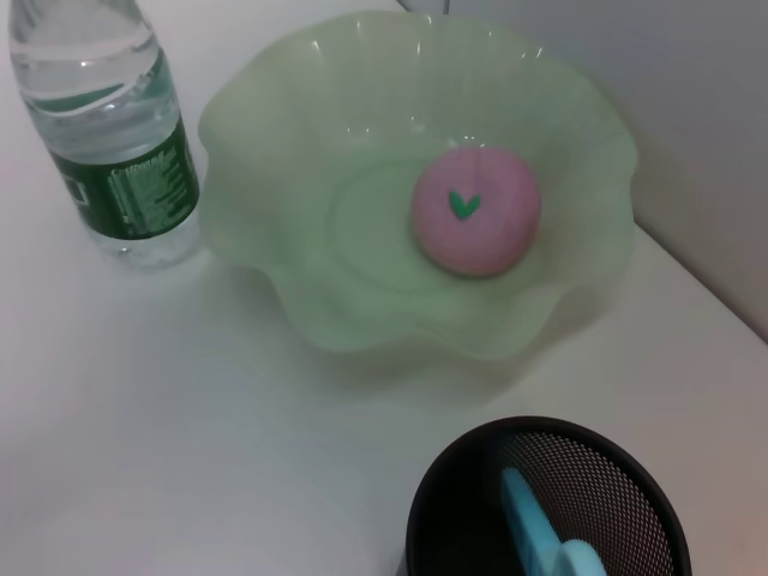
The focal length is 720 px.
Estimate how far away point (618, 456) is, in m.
0.229
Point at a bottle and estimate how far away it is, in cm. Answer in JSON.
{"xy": [94, 81], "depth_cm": 27.6}
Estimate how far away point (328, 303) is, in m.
0.366
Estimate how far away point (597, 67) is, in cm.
37.8
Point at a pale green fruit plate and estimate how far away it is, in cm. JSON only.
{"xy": [321, 137], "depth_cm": 40.7}
